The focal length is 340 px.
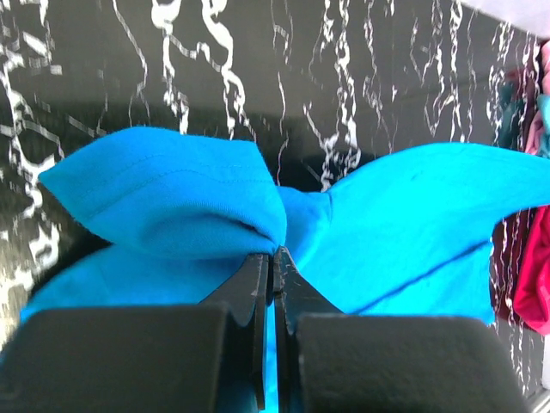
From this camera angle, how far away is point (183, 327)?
33 millimetres

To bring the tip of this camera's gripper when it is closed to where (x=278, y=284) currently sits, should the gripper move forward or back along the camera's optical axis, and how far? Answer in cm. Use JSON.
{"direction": "back", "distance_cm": 5.4}

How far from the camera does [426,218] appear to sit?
0.409m

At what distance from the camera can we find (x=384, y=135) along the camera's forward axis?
0.384 meters

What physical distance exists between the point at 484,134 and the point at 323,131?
32.2cm

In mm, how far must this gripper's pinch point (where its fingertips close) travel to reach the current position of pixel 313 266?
191

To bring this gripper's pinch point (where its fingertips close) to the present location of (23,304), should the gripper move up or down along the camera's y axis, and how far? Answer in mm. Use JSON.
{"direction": "down", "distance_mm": 41}

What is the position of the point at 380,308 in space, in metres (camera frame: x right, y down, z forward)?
(0.122, 0.116, 0.391)

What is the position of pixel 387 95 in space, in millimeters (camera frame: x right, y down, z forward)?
(127, -130, 382)

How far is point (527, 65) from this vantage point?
1.856ft

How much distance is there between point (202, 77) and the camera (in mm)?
264

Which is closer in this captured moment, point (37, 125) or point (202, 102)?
point (37, 125)

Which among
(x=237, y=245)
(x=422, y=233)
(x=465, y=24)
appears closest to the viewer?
(x=237, y=245)

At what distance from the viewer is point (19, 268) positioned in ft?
0.691

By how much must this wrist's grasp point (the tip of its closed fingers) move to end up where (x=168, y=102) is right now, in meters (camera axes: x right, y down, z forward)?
(-0.079, -0.100, 0.103)

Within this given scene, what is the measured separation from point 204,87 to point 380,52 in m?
0.216

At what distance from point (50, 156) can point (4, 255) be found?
0.221ft

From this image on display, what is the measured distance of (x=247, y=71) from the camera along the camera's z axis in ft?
0.936

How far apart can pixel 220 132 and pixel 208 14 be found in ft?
0.304

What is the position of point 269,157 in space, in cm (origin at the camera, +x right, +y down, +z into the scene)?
(-0.6, -4.7, 30.4)

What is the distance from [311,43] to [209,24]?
10.4 centimetres

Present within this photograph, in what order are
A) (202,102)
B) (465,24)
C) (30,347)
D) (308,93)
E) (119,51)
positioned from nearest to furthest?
1. (30,347)
2. (119,51)
3. (202,102)
4. (308,93)
5. (465,24)

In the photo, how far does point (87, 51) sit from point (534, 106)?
2.308 feet

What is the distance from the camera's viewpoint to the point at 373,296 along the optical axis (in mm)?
389

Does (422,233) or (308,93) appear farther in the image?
(422,233)

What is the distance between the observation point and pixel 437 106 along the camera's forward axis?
43.7 centimetres
